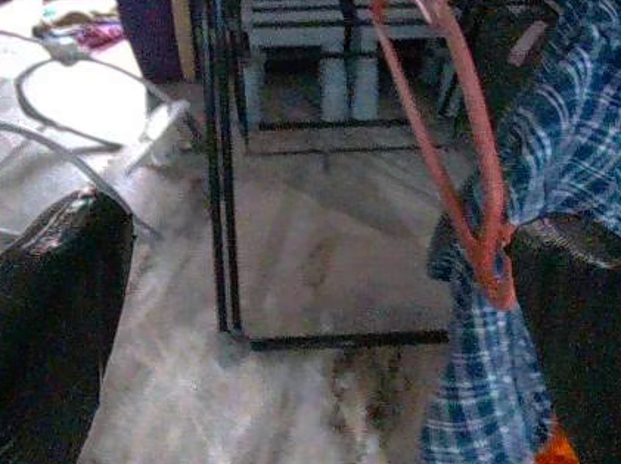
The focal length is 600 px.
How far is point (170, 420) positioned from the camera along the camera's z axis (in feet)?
2.909

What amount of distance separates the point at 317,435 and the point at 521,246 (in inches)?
32.92

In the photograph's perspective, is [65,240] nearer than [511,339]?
Yes

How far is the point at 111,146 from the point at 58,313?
1475 mm

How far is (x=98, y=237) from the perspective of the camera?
0.274 feet

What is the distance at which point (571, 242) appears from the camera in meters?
0.090

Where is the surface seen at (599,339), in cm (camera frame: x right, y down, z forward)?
(3.7, 1.4, 8.0)

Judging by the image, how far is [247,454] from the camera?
85.5cm

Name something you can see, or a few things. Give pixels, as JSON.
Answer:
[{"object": "red hanger", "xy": [450, 93]}]

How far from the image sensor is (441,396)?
0.455m

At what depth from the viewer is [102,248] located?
8.4 centimetres

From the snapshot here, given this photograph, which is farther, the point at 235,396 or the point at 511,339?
the point at 235,396

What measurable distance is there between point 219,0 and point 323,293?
0.559m

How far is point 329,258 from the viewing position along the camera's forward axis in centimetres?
119.7

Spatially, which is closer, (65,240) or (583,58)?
(65,240)

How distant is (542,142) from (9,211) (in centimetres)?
118.0

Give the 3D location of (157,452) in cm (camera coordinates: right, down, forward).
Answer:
(-21.9, 31.5, 84.7)

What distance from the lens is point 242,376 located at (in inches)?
37.63
